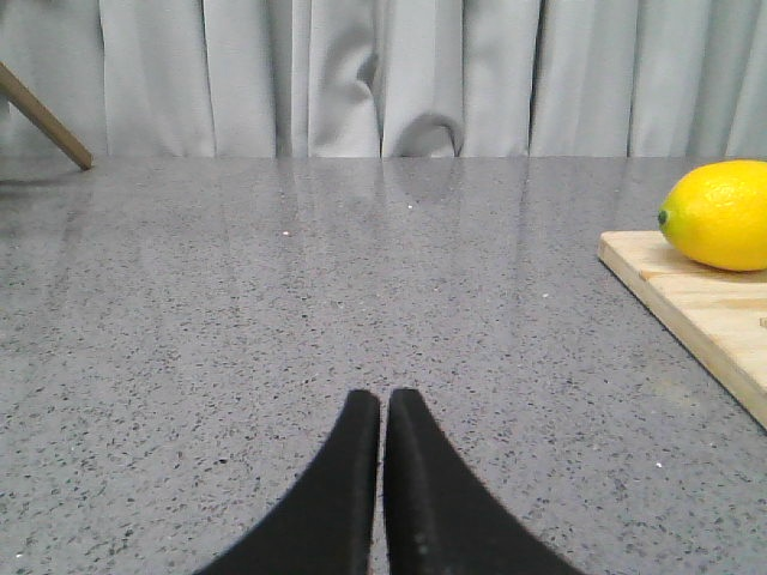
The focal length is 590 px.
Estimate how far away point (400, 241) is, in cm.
45.6
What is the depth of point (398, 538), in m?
0.091
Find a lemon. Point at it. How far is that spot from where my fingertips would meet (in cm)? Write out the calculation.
Where the fingertips would meet: at (382, 431), depth ~ 11.6 cm
Lemon: at (712, 216), depth ~ 32.8 cm
Forward = object depth - fingertip depth = 32.8 - 11.6 = 21.2 cm
Right of the fingertips ~ 18.1 cm
Down from the fingertips ~ -5.9 cm
Straight-line distance = sqrt(forward**2 + right**2 + down**2) = sqrt(21.2**2 + 18.1**2 + (-5.9)**2) = 28.5 cm
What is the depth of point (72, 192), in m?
0.580
